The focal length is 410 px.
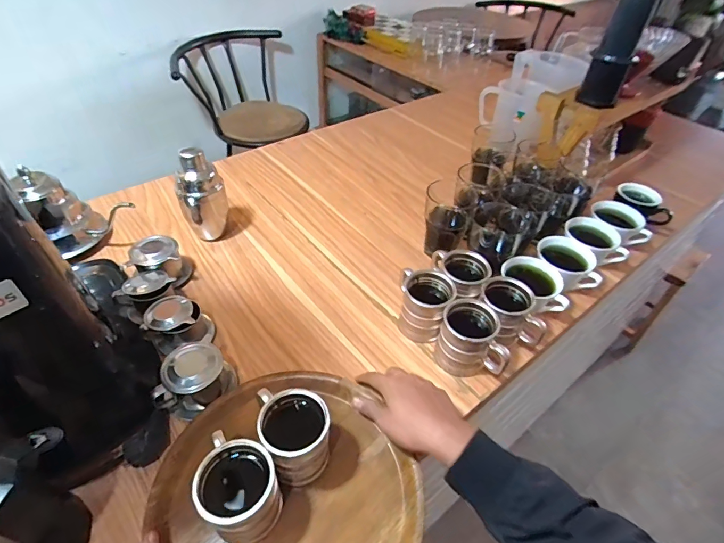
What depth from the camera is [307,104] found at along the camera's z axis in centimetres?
210.3

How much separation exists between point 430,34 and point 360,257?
123.9 cm

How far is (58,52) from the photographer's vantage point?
1.412 m

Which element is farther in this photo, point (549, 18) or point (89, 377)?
point (549, 18)

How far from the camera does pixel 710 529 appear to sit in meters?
1.448

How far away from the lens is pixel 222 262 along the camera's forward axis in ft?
2.416

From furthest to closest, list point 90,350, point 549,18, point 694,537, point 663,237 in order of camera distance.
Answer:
point 549,18
point 694,537
point 663,237
point 90,350

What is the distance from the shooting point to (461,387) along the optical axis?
0.574m

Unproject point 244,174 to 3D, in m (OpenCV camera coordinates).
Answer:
(-0.275, -0.226, 0.948)

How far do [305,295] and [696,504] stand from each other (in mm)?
1757

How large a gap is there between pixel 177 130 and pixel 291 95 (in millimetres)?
615

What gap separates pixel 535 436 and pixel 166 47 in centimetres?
214.2

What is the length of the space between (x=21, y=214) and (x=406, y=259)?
0.552 meters

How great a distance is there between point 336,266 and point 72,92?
137.7cm

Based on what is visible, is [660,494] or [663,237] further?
[660,494]

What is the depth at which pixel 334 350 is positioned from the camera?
61.2cm

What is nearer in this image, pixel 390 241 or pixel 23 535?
pixel 23 535

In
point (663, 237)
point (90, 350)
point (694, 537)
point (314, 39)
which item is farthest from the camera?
point (314, 39)

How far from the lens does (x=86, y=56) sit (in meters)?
1.459

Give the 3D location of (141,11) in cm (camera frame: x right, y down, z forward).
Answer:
(-81.8, -96.6, 151.2)

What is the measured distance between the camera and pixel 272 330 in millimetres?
634

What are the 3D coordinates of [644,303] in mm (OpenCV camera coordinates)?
(1427, 160, 2052)

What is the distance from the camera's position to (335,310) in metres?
0.669
